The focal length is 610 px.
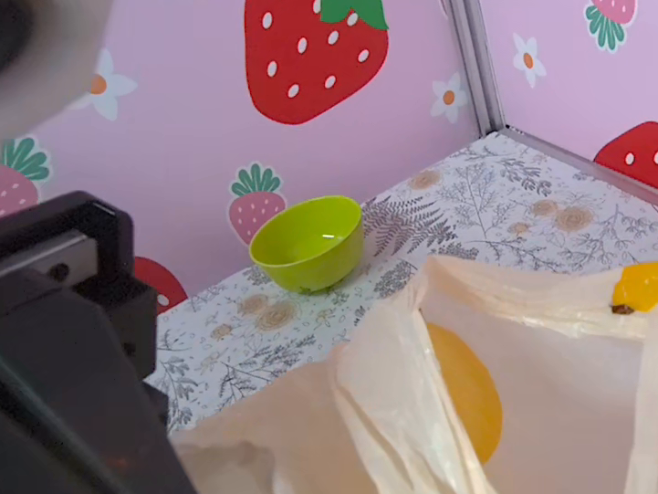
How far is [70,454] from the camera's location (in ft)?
0.390

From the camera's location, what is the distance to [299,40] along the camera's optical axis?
2.410ft

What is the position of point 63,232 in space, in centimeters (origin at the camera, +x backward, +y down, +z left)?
(-16.4, -0.3, 5.7)

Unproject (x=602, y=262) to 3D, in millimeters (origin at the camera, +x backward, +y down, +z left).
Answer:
(-508, 13, -245)

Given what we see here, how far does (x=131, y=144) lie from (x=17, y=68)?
64.2 cm

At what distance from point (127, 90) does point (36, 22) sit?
635mm

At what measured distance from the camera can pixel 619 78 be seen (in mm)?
572

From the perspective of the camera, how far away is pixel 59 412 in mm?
121

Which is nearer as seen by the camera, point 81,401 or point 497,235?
point 81,401

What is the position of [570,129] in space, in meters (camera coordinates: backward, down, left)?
(-0.685, -0.133, -0.287)

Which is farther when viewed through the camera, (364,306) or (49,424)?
(364,306)

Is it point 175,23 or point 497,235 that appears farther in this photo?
point 175,23

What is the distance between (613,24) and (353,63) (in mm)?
320

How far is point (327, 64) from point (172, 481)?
678 mm

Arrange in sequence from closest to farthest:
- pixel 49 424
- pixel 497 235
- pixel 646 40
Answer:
1. pixel 49 424
2. pixel 646 40
3. pixel 497 235

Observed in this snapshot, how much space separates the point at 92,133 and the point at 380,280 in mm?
320

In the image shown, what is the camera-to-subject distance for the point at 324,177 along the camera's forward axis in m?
0.801

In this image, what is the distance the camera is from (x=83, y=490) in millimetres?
114

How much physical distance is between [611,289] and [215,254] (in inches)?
26.75

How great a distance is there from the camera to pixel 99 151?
71.2cm

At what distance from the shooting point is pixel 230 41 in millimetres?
712

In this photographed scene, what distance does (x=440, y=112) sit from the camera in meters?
0.824

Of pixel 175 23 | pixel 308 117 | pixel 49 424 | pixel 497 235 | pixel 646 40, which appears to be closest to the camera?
pixel 49 424
